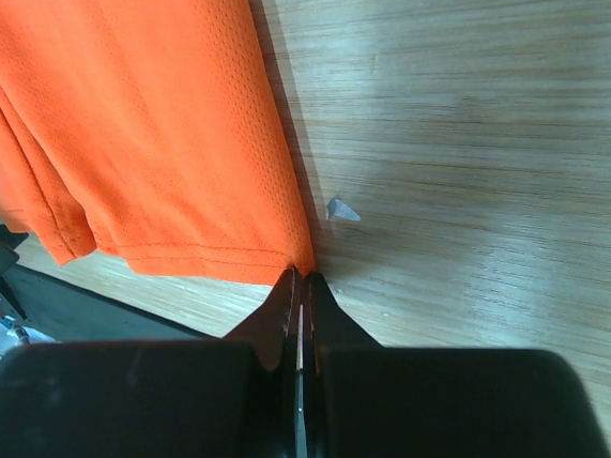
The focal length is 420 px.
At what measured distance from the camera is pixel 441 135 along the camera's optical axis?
0.314ft

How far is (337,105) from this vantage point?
105 mm

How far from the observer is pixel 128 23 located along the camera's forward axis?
11.5cm

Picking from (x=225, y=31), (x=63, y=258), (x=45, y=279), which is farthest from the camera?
(x=45, y=279)

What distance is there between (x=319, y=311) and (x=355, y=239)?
3.6cm

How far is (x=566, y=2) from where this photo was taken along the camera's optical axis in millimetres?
70

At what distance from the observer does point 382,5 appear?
0.085 metres

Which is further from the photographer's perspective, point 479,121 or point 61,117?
point 61,117

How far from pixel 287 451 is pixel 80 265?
0.797 ft

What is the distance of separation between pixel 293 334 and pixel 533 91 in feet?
0.225

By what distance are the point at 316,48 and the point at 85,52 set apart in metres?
0.080

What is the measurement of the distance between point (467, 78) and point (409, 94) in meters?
0.013

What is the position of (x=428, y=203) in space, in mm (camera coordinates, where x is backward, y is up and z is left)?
(-109, 7, -32)

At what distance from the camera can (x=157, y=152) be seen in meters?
0.142

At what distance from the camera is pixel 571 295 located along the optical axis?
10.4 centimetres

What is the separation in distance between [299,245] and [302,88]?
0.166 feet

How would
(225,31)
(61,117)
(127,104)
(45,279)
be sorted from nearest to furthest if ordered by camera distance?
1. (225,31)
2. (127,104)
3. (61,117)
4. (45,279)

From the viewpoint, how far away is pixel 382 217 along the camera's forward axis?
12.0 centimetres

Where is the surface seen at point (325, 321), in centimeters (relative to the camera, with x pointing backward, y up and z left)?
(-9.5, -2.1, -0.5)

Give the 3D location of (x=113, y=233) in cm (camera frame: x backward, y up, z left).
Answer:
(-17.8, -0.2, 8.1)

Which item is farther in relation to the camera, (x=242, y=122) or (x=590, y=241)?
(x=242, y=122)

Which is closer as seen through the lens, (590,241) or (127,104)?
(590,241)

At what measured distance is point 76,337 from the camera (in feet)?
1.193
